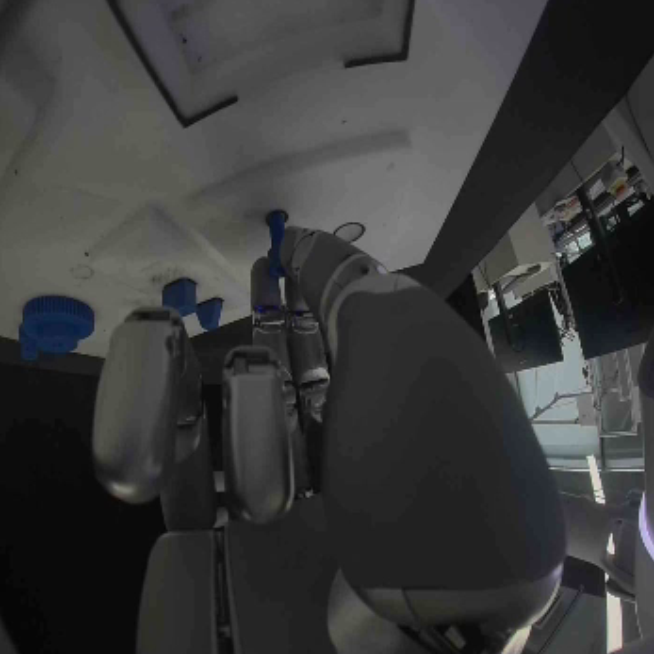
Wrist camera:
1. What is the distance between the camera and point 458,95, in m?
~0.086 m
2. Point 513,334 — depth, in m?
~1.394 m
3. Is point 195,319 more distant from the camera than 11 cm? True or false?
true
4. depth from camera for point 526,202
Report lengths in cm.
~18.6 cm
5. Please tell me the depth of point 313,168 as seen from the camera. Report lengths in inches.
~4.3 in
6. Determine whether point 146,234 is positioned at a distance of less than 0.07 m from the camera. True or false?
false
